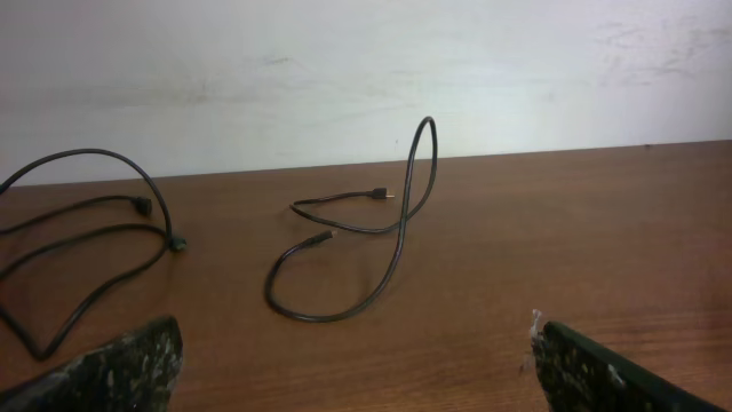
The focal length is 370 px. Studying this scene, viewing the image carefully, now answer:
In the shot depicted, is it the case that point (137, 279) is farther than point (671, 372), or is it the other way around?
point (137, 279)

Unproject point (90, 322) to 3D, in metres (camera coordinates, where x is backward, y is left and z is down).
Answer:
(-0.330, 0.248, 0.104)

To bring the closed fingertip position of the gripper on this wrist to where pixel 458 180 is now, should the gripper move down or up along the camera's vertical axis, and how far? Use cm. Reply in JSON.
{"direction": "up", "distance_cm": 7.4}

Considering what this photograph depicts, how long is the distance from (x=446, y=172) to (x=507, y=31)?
23.1 cm

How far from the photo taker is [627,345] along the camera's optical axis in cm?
29.9

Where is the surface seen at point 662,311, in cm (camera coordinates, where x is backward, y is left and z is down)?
(-32.9, -26.5, 9.4)

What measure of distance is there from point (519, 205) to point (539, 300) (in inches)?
7.23

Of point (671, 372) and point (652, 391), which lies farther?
point (671, 372)

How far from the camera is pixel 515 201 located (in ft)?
1.672

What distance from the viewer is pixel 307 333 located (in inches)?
12.44

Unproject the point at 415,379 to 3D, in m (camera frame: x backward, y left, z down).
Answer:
(-0.276, -0.037, 0.129)

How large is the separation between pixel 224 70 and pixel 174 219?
0.745 feet

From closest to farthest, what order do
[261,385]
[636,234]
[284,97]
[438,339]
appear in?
1. [261,385]
2. [438,339]
3. [636,234]
4. [284,97]

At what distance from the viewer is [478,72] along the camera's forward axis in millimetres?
586

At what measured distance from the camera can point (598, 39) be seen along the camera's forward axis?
583mm

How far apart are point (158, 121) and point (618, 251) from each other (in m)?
0.643

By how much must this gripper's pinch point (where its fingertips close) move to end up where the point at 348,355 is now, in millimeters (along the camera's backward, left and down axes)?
(-200, 14, 85)

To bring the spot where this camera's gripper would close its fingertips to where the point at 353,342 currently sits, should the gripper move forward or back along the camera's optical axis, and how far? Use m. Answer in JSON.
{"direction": "forward", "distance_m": 0.212}

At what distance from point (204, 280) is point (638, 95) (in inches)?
29.09

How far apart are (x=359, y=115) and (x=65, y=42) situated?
416mm

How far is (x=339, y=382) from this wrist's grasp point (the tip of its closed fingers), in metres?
0.205

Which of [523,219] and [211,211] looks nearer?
[523,219]

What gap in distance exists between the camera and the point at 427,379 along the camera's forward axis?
0.276 m

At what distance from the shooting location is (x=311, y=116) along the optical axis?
1.929 feet

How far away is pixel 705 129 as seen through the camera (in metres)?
0.687

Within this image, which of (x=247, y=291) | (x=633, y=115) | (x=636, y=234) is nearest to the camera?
(x=247, y=291)

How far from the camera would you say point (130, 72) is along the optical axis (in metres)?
0.526
